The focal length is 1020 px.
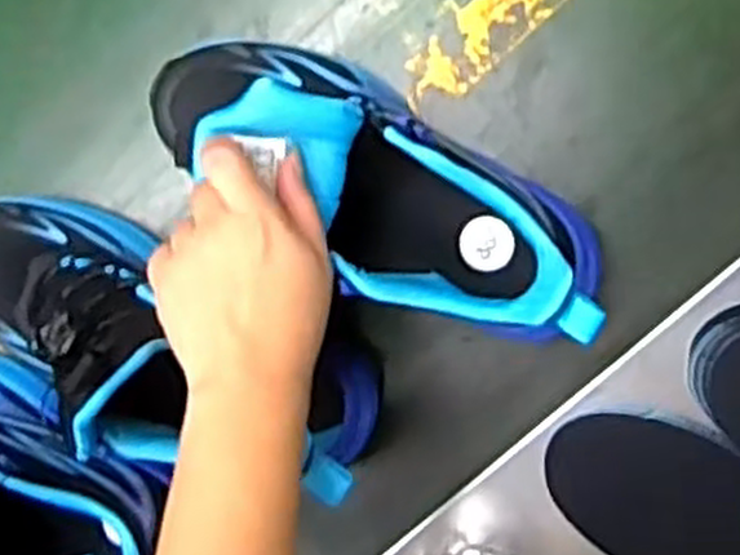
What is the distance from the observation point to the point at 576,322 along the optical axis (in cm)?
43.4

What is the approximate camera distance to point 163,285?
0.460 metres

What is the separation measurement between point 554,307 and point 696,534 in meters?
0.158

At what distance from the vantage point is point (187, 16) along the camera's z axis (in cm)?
57.5

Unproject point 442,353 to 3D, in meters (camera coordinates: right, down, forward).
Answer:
(0.040, 0.041, 0.553)

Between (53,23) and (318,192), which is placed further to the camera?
(53,23)

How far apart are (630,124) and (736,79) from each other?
5.9 cm

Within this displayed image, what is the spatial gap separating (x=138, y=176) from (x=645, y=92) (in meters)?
0.276

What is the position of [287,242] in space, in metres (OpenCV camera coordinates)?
(-0.034, -0.014, 0.440)

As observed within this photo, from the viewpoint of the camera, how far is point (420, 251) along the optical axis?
51.9cm

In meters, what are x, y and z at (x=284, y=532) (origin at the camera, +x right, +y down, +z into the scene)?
(-0.033, 0.101, 0.404)

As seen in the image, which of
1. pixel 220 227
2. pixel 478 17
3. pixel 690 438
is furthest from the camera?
pixel 478 17

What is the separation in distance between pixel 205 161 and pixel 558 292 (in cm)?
16.0

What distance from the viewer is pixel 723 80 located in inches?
20.88

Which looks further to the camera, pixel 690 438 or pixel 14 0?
pixel 14 0

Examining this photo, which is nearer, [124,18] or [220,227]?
[220,227]

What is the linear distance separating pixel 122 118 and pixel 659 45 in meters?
0.291

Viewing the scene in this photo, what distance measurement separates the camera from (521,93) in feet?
1.785

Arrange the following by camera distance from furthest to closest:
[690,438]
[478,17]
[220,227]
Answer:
[478,17] → [690,438] → [220,227]

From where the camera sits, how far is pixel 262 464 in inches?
16.04

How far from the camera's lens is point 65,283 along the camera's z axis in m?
0.518

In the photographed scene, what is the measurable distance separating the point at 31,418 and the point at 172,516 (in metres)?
0.176

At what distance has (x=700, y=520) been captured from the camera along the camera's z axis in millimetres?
497
